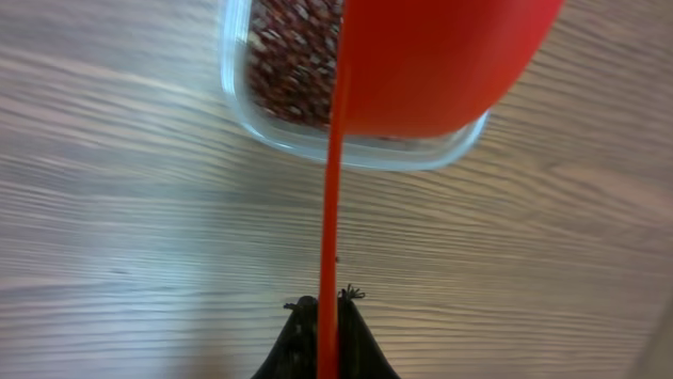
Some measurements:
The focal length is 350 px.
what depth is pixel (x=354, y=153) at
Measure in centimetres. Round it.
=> The depth is 21 cm.
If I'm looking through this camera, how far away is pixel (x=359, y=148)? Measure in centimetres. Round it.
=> I'd estimate 21 cm.
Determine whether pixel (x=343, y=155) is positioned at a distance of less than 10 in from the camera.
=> yes
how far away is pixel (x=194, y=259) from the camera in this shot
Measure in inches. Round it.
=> That's 11 in.
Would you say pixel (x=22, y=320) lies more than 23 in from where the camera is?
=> no
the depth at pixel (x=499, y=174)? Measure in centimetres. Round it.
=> 32 cm.
